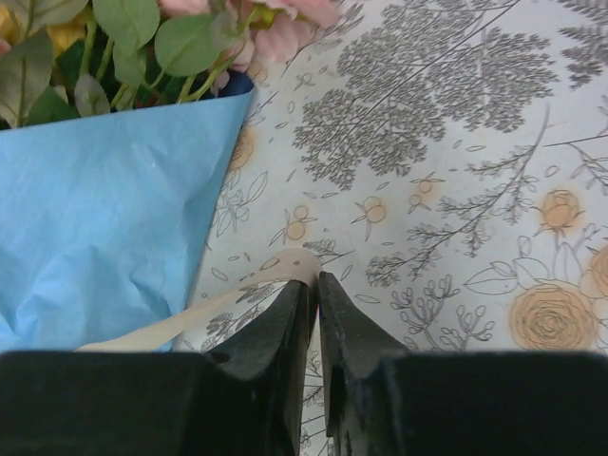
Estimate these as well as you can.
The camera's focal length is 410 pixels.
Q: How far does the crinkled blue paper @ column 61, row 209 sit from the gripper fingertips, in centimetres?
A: about 14.6 cm
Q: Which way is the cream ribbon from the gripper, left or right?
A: left
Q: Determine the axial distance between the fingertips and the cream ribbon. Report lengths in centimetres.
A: about 5.5 cm
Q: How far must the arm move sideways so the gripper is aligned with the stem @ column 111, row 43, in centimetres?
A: 11.4 cm to the left
